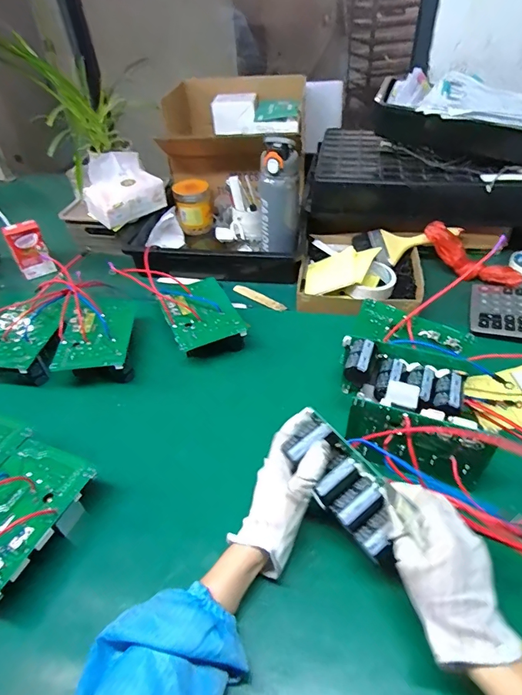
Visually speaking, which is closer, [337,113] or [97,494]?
[97,494]

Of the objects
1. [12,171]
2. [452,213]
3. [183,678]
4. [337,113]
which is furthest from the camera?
[12,171]

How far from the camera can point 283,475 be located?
1.472 ft

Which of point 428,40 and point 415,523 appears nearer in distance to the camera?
point 415,523

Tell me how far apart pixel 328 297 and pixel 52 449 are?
19.39 inches

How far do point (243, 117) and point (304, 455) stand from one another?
898 millimetres

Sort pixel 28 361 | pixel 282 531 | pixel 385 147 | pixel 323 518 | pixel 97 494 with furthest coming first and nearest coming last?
pixel 385 147 → pixel 28 361 → pixel 97 494 → pixel 323 518 → pixel 282 531

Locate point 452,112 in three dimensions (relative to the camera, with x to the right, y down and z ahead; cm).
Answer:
(35.1, -43.1, 76.4)

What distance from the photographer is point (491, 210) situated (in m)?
0.82

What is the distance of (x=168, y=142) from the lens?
38.51 inches

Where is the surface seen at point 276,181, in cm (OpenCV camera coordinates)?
(2.9, -30.5, 76.7)

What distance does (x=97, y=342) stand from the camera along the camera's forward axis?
67.1cm

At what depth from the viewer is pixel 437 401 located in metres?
0.51

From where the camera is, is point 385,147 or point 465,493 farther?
point 385,147

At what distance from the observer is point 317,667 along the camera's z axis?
1.306 feet

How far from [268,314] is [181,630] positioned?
1.743 feet

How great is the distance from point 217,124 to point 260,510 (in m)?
0.91

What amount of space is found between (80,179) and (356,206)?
64.5 centimetres

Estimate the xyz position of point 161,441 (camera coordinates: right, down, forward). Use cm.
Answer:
(-14.0, 13.2, 58.7)

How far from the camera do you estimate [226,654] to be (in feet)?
1.16

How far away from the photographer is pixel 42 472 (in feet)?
1.64

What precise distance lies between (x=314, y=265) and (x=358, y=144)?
0.37 meters

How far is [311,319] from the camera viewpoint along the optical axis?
0.73 metres
